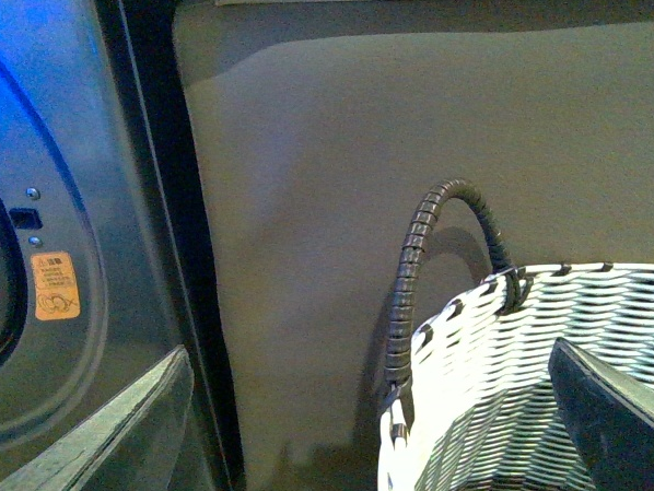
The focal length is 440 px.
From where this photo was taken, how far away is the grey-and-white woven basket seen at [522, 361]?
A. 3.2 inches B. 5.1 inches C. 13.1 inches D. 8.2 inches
C
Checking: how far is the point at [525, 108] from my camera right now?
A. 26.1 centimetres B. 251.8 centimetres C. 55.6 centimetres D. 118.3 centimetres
A
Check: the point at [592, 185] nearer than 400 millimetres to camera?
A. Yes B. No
A
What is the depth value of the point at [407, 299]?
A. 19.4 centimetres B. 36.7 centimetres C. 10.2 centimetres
A
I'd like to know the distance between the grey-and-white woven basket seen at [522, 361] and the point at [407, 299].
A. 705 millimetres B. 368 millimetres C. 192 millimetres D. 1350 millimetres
C
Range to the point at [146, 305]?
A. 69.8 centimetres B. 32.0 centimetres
B
